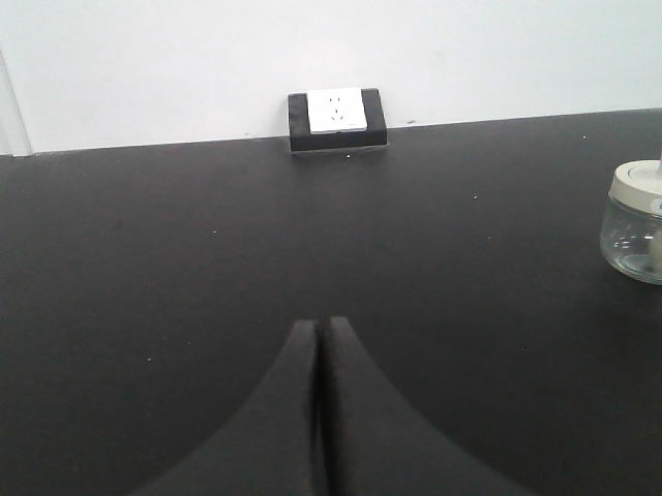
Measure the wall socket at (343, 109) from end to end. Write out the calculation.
Actual size ≈ 8.4 cm
Opposite edges: (309, 112), (363, 108)
Apparent size = √((363 - 309)² + (112 - 108)²) = 54 px
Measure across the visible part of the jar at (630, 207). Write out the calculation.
Actual size ≈ 9.0 cm
Opposite edges: (630, 162), (630, 276)
Apparent size = 276 - 162 = 114 px
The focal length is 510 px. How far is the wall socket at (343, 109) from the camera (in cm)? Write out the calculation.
Distance from the camera = focal length · actual size / apparent size = 510 · 8.4 / 54 = 79.3 cm
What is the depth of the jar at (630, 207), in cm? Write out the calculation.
Distance from the camera = focal length · actual size / apparent size = 510 · 9.0 / 114 = 40.3 cm
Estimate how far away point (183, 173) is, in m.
0.705
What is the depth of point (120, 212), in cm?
59.3
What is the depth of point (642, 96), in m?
0.851
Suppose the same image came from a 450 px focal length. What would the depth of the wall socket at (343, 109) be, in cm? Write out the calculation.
Distance from the camera = focal length · actual size / apparent size = 450 · 8.4 / 54 = 70.0 cm
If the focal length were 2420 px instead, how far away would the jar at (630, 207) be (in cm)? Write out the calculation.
Distance from the camera = focal length · actual size / apparent size = 2420 · 9.0 / 114 = 191.1 cm
